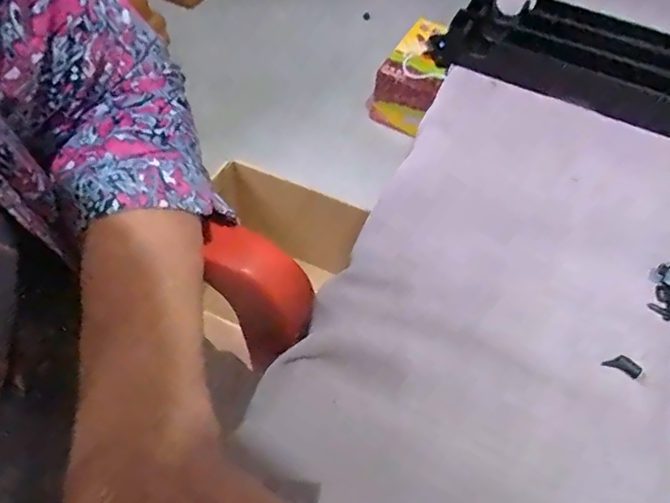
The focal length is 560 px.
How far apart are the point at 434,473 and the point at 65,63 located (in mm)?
255

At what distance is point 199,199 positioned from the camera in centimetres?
29.8

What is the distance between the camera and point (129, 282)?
25.1 centimetres

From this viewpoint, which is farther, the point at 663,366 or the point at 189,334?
the point at 663,366

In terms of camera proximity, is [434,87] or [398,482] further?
[434,87]

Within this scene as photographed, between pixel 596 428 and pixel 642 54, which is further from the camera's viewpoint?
pixel 642 54

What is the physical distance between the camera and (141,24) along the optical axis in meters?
0.317

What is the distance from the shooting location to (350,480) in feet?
0.833

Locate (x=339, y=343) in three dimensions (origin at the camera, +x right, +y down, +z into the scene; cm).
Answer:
(0.2, 4.6, 27.7)

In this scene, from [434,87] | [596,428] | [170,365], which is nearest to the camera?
[170,365]

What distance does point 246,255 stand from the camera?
1.119 feet

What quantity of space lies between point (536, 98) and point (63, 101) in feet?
1.013

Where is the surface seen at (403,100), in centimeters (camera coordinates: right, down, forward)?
(13.3, -29.3, 109.2)

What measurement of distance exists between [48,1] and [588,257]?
30.9 centimetres

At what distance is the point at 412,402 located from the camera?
0.261 meters

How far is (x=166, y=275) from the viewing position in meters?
0.257

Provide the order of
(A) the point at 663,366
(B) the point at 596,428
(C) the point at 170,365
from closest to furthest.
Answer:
(C) the point at 170,365, (B) the point at 596,428, (A) the point at 663,366

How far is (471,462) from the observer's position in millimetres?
247

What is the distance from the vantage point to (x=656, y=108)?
388 millimetres

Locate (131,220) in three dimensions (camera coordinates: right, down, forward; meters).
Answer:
(-0.096, -0.014, 0.266)

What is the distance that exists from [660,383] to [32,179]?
0.323 m

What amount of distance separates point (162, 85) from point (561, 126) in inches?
10.74

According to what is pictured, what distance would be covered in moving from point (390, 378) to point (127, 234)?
0.142 metres
